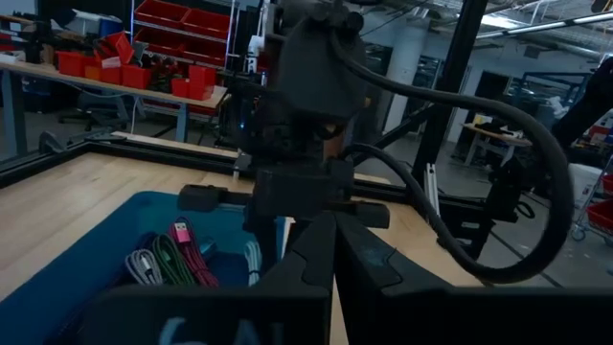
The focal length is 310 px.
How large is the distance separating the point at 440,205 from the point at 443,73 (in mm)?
302

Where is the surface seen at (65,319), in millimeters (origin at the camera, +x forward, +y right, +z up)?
(248, -197, -117)

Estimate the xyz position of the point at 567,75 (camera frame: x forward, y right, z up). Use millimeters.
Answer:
(4522, 3817, 1472)

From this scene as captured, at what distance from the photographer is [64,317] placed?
0.247 m

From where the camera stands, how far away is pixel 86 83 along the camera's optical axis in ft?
6.311

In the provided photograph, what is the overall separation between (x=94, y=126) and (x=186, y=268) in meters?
3.657

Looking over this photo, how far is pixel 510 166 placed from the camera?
0.755m

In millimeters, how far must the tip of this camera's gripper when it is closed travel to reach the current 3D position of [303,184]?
115

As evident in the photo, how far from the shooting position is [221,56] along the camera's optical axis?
3.652 metres

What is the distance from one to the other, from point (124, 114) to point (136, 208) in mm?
3084

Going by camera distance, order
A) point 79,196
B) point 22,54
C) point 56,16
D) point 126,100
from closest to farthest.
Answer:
point 79,196 < point 22,54 < point 126,100 < point 56,16

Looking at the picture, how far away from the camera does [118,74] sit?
194.9 centimetres

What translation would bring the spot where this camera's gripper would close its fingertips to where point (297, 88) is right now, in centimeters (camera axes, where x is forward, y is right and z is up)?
(9.5, -1.8, 7.6)

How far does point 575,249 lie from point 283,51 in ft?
12.493

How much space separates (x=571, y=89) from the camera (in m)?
4.515

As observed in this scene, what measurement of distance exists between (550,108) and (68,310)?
5.937 meters

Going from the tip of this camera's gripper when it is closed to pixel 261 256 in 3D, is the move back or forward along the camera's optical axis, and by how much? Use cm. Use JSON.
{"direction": "forward", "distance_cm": 16.6}

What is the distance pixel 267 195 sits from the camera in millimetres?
222

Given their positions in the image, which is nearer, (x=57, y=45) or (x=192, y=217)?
(x=192, y=217)

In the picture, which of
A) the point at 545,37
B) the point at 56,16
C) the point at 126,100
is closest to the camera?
the point at 126,100

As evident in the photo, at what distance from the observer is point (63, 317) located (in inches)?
9.68

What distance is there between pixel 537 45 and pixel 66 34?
578.7cm

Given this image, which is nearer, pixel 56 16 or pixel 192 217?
pixel 192 217

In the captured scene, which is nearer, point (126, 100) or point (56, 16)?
point (126, 100)

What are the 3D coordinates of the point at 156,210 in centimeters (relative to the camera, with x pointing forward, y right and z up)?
(35.8, -17.6, -4.1)

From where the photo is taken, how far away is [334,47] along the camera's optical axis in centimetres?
20.4

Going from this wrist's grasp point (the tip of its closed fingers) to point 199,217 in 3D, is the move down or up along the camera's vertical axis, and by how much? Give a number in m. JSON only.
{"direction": "down", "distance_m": 0.031}
